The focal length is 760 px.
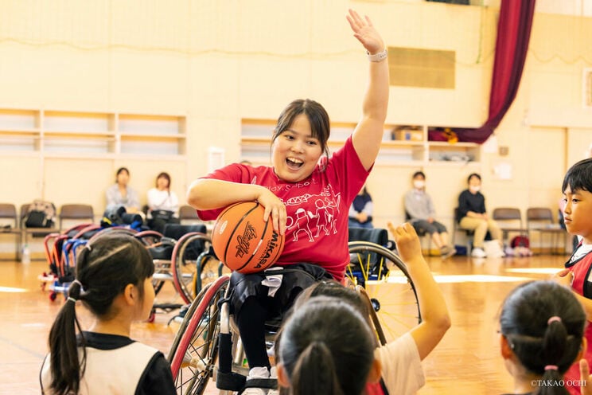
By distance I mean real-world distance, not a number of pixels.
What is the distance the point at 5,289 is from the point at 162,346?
10.3 ft

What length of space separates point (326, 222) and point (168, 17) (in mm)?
8411

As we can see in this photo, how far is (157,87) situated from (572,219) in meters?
8.73

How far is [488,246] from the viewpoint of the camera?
11180 mm

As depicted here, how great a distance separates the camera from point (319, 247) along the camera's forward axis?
91.8 inches

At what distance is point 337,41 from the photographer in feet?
36.0

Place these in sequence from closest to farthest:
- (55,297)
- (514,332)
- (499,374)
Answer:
(514,332), (499,374), (55,297)

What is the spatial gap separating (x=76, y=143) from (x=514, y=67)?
6498mm

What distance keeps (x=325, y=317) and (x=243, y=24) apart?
384 inches

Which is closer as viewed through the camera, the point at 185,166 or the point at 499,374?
the point at 499,374

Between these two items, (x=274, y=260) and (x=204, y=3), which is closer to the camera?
(x=274, y=260)

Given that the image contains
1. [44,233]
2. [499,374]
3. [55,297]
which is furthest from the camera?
[44,233]

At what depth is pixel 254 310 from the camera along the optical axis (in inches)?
86.2

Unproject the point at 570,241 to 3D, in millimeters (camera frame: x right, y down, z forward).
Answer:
(4316, 695, 11977)

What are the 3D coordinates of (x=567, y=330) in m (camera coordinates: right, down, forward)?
(0.46, 0.23, 1.29)

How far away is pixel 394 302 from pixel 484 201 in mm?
5802

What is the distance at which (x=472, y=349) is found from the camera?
424cm

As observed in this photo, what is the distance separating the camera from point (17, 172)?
9.77 meters

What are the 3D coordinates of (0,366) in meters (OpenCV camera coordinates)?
(-1.40, 0.80, 3.61)

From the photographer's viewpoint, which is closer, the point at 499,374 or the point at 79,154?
the point at 499,374

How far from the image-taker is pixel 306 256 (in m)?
2.32

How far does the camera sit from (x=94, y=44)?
998 centimetres

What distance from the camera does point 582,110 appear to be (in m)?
12.1
